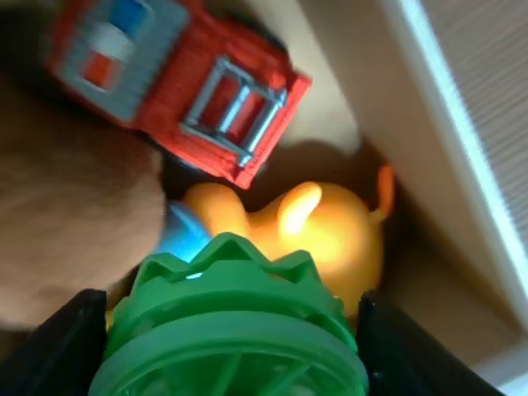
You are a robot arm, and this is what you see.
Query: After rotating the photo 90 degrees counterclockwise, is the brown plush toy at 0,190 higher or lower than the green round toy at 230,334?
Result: lower
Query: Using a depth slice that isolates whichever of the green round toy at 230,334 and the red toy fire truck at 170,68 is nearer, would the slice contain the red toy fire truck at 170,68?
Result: no
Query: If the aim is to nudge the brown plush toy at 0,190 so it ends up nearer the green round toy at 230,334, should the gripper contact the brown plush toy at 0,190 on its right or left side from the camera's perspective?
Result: left
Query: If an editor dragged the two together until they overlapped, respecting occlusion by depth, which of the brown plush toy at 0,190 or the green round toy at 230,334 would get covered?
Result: the brown plush toy
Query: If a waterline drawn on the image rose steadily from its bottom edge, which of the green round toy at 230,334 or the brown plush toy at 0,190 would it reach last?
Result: the brown plush toy
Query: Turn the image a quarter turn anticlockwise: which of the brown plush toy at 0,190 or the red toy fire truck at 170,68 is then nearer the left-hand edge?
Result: the red toy fire truck
